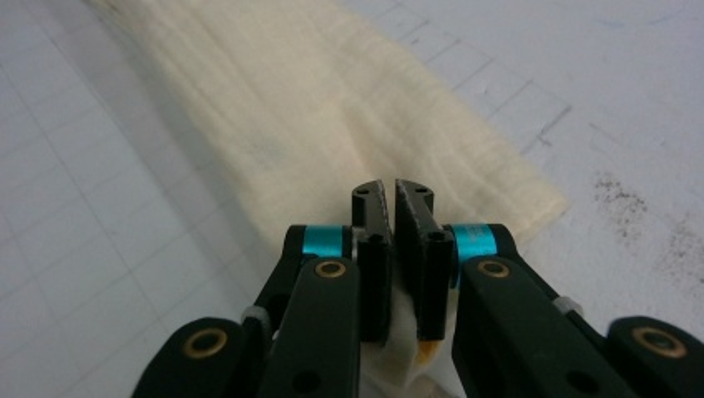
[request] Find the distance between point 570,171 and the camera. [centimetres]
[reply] About 13.2 cm.
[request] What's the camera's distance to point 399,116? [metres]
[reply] 0.128 m.
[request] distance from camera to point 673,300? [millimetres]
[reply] 109 mm.
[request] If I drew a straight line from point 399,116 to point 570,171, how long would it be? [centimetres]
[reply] Close to 6.7 cm.
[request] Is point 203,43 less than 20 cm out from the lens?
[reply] Yes
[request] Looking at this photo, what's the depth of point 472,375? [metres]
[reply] Maybe 0.067 m.
